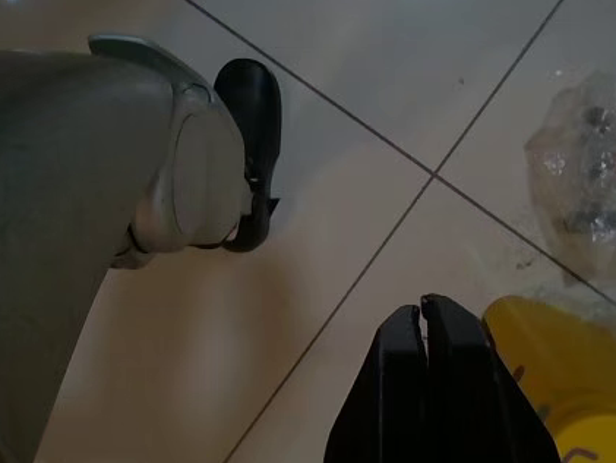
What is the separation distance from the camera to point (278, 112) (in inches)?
24.29

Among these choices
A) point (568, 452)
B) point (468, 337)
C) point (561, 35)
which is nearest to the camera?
point (468, 337)

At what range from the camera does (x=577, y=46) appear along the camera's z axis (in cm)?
58.0

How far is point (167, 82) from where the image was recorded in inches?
10.86

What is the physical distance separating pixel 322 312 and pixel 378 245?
3.98 inches

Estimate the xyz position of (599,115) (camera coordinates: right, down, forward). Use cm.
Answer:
(29.8, -11.9, 57.4)

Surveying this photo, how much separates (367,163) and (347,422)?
0.569 metres

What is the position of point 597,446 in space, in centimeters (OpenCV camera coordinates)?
(20.1, 14.9, 39.4)

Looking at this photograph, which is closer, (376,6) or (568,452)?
(568,452)

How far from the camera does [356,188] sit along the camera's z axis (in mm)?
643

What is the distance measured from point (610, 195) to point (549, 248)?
0.095 meters

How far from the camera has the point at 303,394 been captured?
0.705 meters

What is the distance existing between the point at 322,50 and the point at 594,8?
283mm

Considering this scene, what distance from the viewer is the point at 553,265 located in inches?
25.43

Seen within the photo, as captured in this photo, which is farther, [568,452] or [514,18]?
[514,18]

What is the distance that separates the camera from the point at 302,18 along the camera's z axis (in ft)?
1.970

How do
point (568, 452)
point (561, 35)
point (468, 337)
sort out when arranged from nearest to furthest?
1. point (468, 337)
2. point (568, 452)
3. point (561, 35)

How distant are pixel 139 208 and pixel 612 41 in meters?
0.530

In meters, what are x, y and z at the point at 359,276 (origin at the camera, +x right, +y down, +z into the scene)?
(0.059, 0.050, 0.668)

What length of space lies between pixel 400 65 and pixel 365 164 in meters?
0.111

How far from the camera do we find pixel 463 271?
2.154 feet

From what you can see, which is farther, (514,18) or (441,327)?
(514,18)

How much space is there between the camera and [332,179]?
0.642 meters
